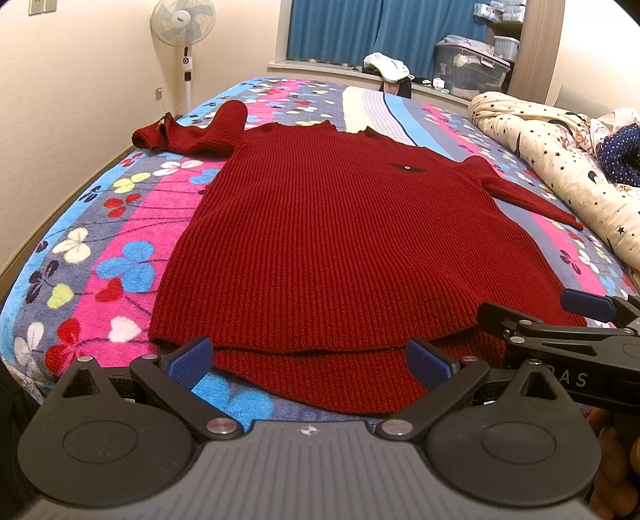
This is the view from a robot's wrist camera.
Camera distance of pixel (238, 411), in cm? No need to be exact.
About 19 cm.
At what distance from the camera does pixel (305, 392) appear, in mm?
About 202 mm.
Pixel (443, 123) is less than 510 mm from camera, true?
No.
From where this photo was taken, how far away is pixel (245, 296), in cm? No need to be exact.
About 25 cm.
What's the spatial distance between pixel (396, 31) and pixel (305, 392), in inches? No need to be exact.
About 112 in.
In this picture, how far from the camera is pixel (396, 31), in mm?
About 1915 mm.
